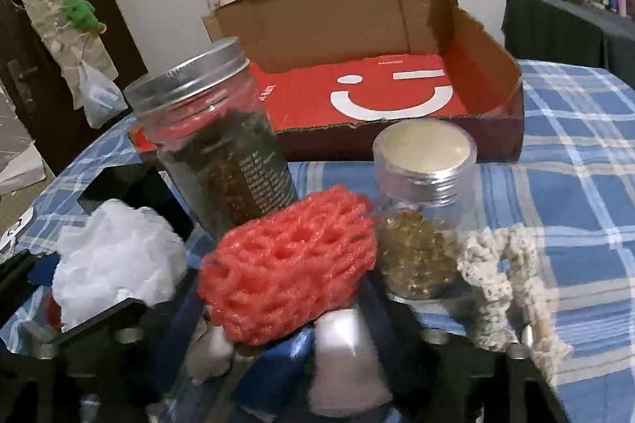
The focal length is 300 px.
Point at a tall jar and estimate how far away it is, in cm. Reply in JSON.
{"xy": [201, 111], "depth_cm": 11.0}
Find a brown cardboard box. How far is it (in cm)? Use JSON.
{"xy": [389, 8], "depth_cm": 33.5}
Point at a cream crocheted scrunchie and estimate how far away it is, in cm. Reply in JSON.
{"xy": [520, 286], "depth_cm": 9.2}
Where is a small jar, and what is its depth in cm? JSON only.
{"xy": [425, 160], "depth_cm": 9.5}
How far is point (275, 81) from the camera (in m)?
0.436
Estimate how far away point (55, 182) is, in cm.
46.9
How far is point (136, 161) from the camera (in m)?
0.381
